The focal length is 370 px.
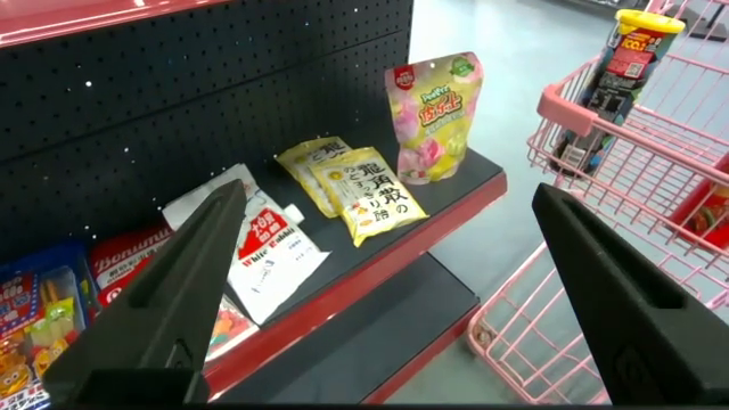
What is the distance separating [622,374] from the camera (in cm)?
8.7

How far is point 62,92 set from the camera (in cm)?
44.4

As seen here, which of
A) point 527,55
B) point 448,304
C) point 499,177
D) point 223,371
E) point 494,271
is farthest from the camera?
point 527,55

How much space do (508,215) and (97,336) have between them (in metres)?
1.322

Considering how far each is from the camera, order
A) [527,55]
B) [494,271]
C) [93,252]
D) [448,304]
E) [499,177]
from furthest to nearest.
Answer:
[527,55] → [494,271] → [448,304] → [499,177] → [93,252]

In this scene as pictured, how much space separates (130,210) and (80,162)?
10.2 centimetres

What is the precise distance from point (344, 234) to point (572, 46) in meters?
2.595

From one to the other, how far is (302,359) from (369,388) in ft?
0.520

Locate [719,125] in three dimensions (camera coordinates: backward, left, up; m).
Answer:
(-1.833, -1.773, 0.453)

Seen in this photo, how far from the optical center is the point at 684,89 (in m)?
2.098

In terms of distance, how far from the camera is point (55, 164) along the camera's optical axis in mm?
478

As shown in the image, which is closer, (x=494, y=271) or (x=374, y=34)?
(x=374, y=34)

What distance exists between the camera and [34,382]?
39.1 centimetres

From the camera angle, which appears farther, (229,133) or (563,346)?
(563,346)

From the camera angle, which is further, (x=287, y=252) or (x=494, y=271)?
(x=494, y=271)

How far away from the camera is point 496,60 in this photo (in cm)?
224.1

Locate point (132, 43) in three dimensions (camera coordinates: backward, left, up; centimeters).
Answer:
(-46.2, 29.2, 21.8)

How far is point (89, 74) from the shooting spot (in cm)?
45.1

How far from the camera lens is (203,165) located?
61.4 centimetres

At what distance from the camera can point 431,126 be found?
1.954ft

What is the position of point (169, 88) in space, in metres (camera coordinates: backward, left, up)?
(-0.516, 0.274, 0.179)

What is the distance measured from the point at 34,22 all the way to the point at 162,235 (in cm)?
43.0

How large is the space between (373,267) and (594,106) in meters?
0.361
